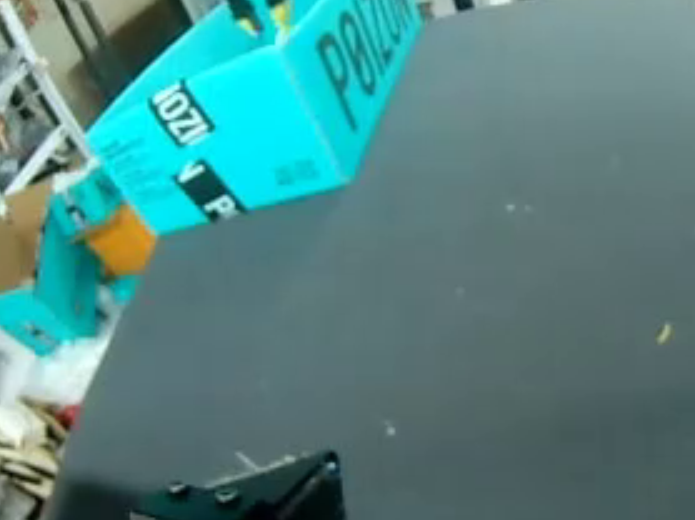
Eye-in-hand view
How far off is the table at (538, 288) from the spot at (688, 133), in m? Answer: Just about 0.203 m.
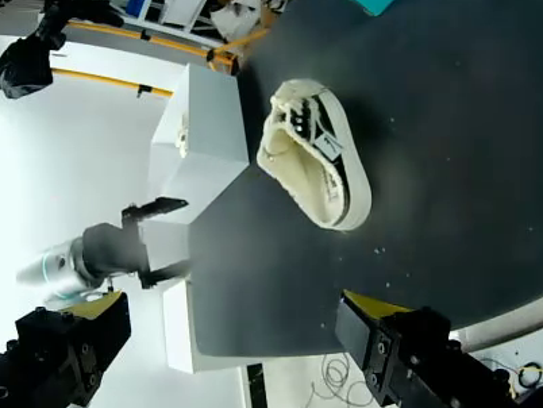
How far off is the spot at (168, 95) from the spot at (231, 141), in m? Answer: Just about 1.180 m.
